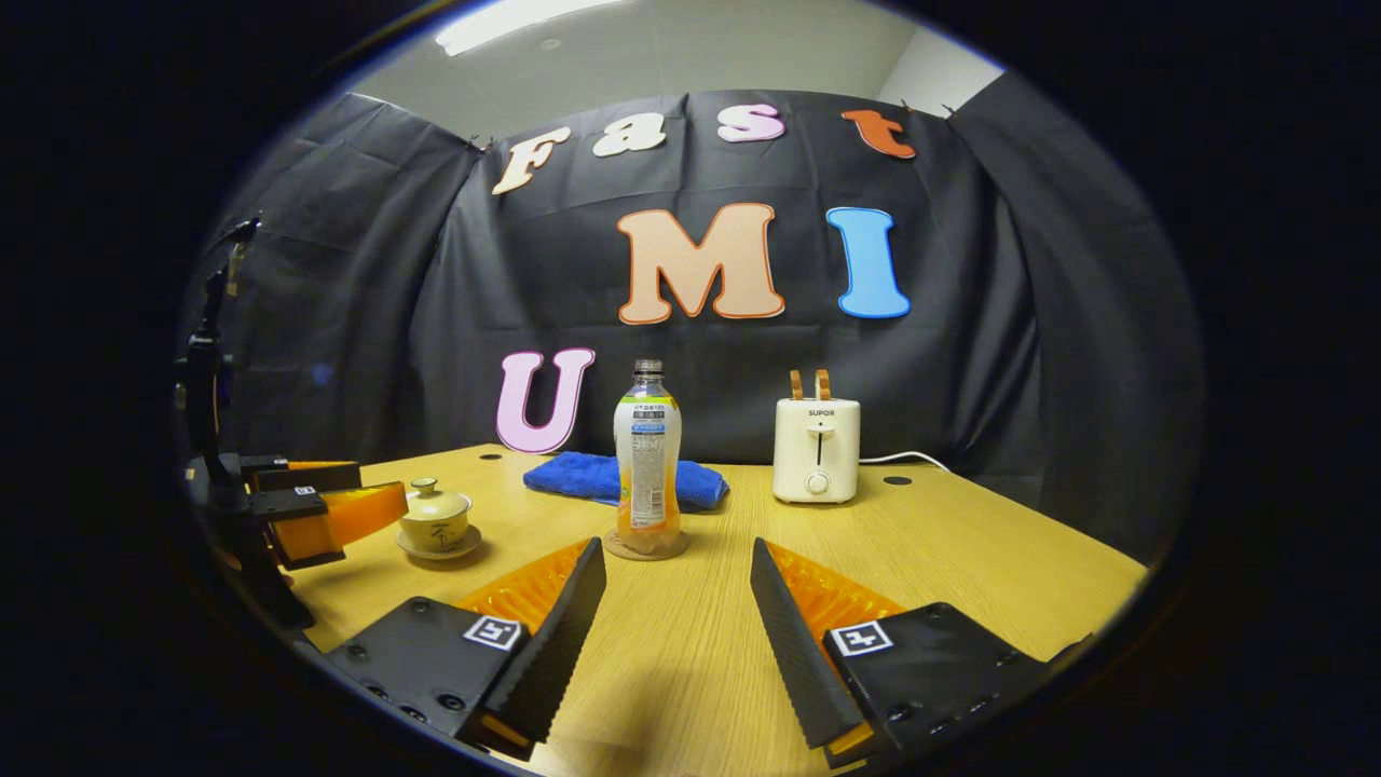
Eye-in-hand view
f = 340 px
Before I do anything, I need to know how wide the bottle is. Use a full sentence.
The real-world width of the bottle is close to 0.057 m.
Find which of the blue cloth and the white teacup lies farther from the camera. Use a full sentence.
Checking the blue cloth against the white teacup, the farther from the camera turns out to be the blue cloth.
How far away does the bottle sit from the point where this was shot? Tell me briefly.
The camera is separated from the bottle by 0.305 m.
